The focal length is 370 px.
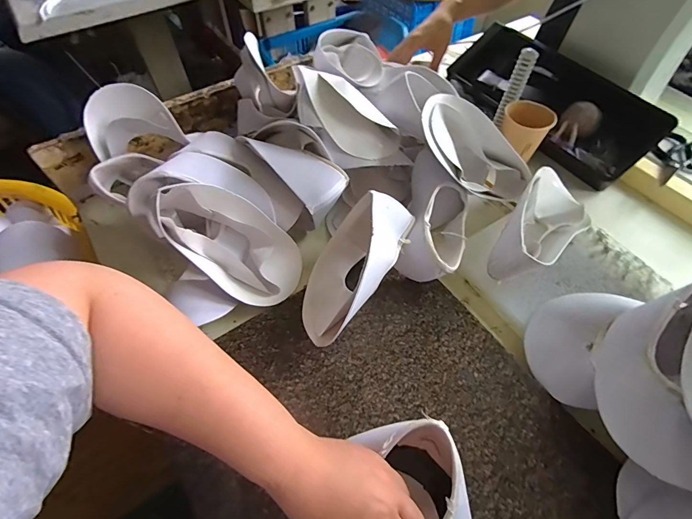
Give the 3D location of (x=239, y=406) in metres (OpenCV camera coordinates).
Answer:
(-0.079, 0.109, 0.273)

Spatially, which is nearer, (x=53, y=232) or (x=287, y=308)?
(x=287, y=308)

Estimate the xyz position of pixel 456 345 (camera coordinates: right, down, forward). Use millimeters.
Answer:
(125, 97, 413)

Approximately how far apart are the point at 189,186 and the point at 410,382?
0.337m

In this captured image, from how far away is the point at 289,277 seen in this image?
0.474 metres

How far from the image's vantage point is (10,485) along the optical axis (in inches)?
6.79

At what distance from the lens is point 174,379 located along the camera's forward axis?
0.860 ft

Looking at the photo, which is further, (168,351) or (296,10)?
(296,10)

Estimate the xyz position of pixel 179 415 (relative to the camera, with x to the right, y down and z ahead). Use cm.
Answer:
(-11.7, 11.0, 26.1)

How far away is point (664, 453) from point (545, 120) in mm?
434

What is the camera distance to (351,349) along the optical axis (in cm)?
41.3

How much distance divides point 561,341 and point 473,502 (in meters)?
0.186

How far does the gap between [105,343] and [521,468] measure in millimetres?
368

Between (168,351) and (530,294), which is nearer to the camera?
(168,351)

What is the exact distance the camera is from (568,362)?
0.379 m

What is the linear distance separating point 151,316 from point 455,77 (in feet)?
2.082

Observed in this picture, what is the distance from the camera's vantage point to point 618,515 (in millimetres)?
315

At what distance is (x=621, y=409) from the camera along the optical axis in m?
0.319

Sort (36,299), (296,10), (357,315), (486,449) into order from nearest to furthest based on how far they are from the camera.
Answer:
(36,299)
(486,449)
(357,315)
(296,10)

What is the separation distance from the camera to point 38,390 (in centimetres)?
19.9

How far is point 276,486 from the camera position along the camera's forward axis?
266 millimetres

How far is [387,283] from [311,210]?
0.131 metres

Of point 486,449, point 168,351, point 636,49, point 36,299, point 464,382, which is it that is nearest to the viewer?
point 36,299
